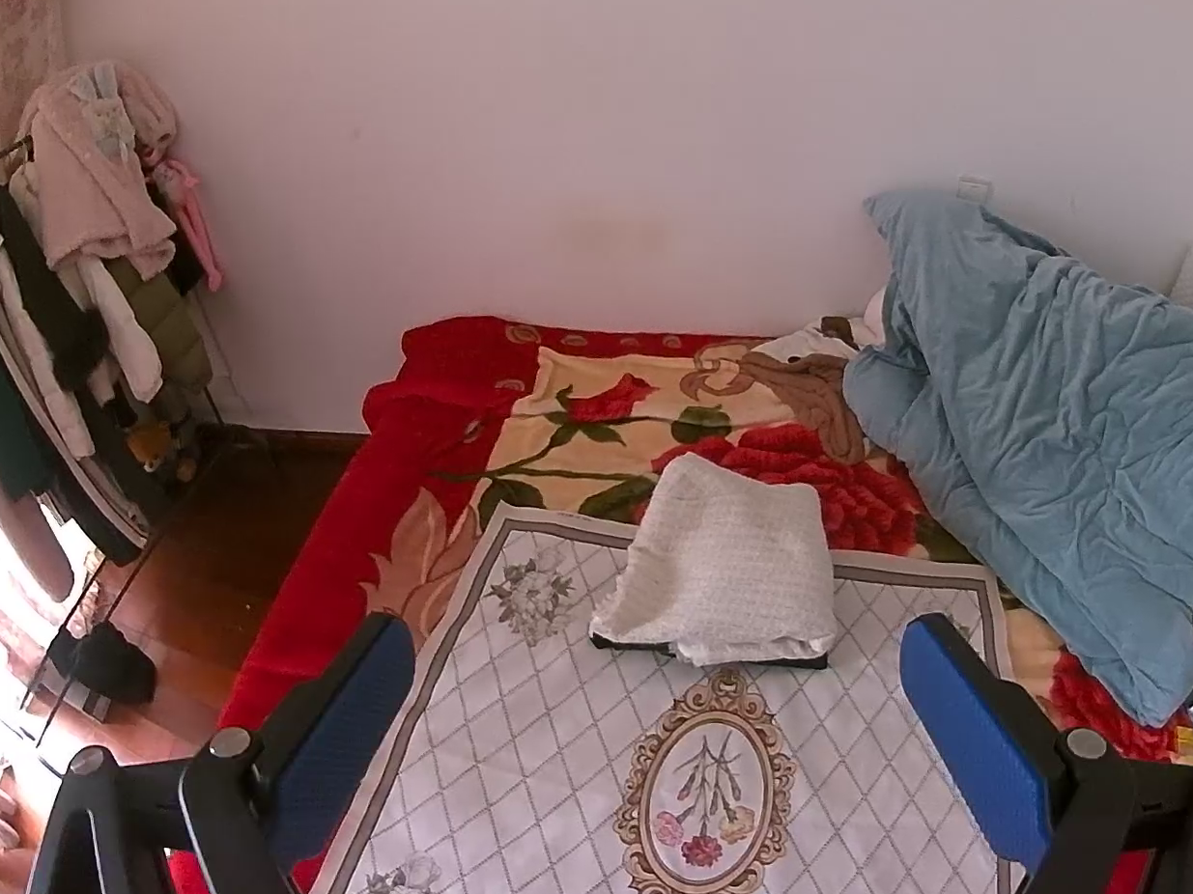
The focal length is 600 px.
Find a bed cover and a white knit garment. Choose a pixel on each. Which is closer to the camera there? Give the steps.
Bed cover: at (496, 413), depth: about 126.3 cm
White knit garment: at (726, 574), depth: about 79.4 cm
Depths: 79.4 < 126.3
Closer to the camera: white knit garment
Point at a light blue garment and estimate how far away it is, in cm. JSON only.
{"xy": [1070, 418], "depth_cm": 86.7}
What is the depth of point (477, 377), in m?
1.34
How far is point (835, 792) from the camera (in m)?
0.67
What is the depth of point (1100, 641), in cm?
74.7
